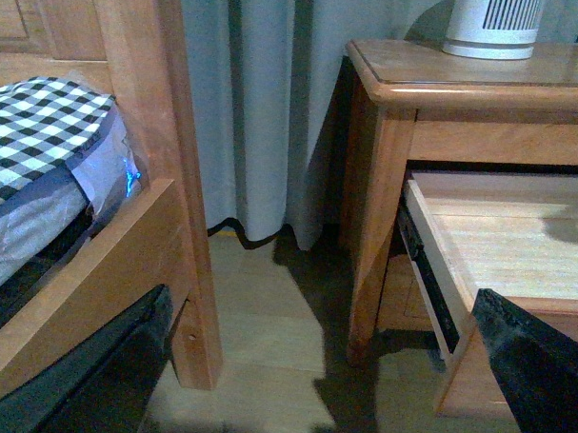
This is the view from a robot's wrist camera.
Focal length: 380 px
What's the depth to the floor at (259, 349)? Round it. around 0.70m
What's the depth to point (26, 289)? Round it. around 0.25m
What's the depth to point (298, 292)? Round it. around 0.83m
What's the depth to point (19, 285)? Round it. around 0.25m
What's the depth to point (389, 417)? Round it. around 0.59m
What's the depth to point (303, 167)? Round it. around 0.84m
